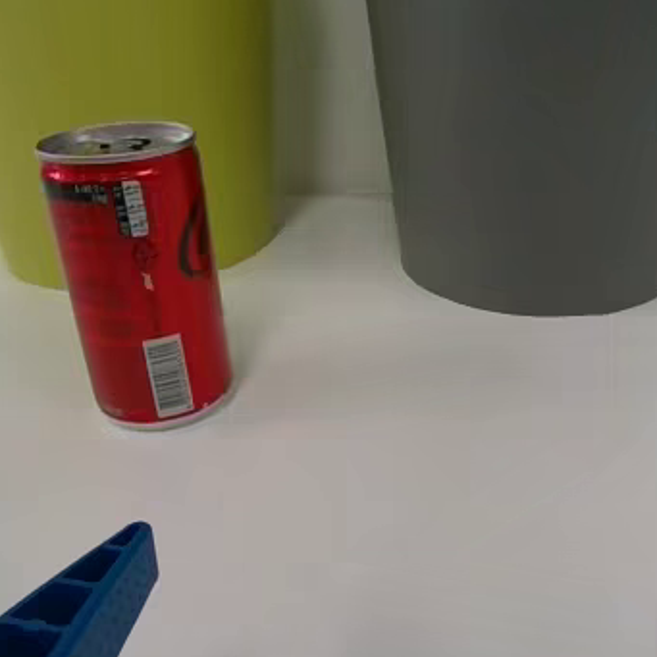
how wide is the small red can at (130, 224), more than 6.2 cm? no
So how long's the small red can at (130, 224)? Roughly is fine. 11 cm
